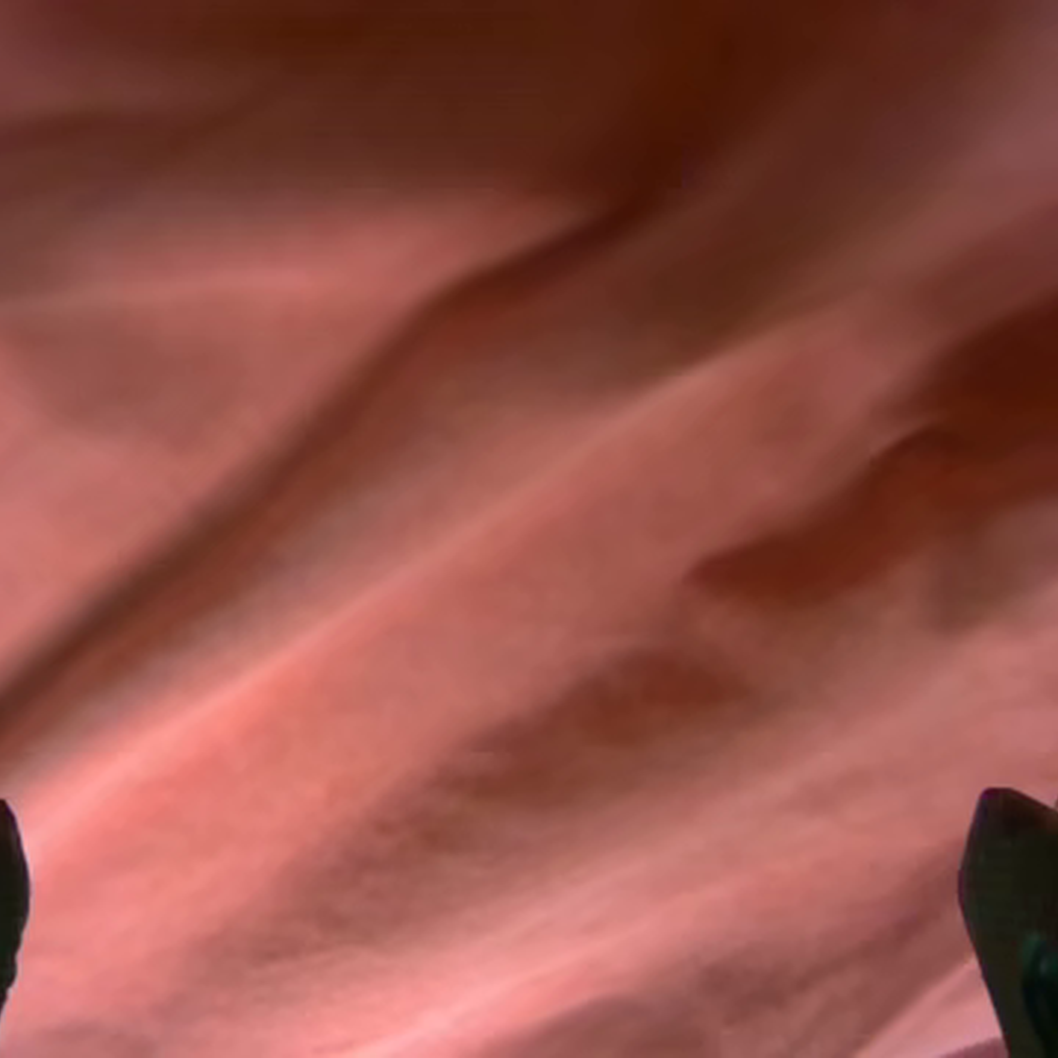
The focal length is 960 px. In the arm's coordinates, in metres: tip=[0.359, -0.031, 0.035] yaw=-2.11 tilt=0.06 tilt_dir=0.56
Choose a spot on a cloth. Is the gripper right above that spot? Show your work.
Cloth: pixel (489, 454)
Spot straight below the gripper: (502, 639)
Gap right in the picture ≈ -0.002 m
Gap up in the picture ≈ 0.029 m
Picture right, in the arm's axes = (cos(yaw), sin(yaw)) = (cos(-2.11), sin(-2.11)) = (-0.513, -0.858)
Picture up, in the arm's axes = (-sin(yaw), cos(yaw)) = (0.858, -0.513)
Move = gap right · picture right + gap up · picture up = -0.002 · (-0.513, -0.858) + 0.029 · (0.858, -0.513) = (0.026, -0.013) m
Goal = tip + move = (0.359, -0.031) + (0.026, -0.013) = (0.385, -0.044) m
Length of the move = √(0.026² + (-0.013)²) = 0.029 m
Lined up (within 0.02 m)? 0.029 ≥ 0.02, so no
